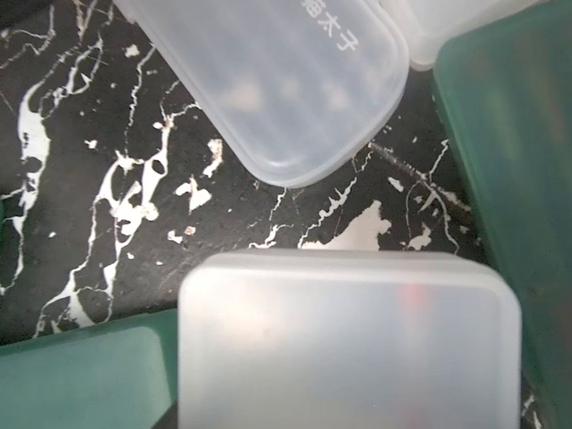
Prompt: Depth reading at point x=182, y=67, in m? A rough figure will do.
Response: about 0.16 m

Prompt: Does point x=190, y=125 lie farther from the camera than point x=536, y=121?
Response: yep

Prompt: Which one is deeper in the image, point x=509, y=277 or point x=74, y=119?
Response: point x=74, y=119

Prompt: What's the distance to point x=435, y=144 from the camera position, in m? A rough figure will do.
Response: about 0.14 m

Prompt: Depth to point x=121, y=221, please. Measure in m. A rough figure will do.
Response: about 0.17 m

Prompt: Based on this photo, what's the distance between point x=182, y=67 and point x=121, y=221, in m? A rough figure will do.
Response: about 0.07 m

